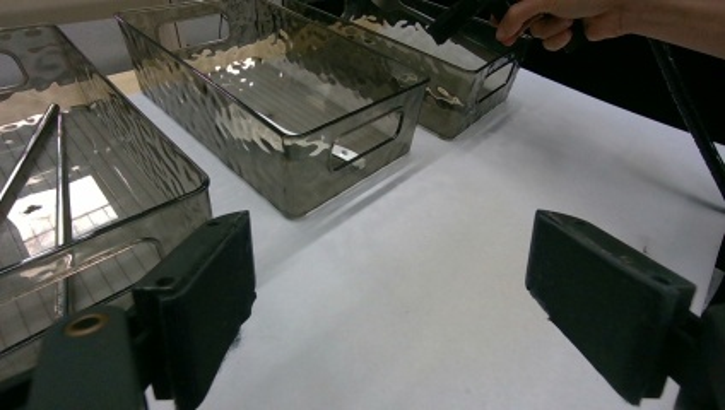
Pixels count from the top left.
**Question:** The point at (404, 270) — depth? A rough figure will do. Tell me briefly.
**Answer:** Its depth is about 26cm.

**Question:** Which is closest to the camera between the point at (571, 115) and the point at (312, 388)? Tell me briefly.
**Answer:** The point at (312, 388), I think.

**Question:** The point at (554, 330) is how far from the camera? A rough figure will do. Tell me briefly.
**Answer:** 24cm from the camera.

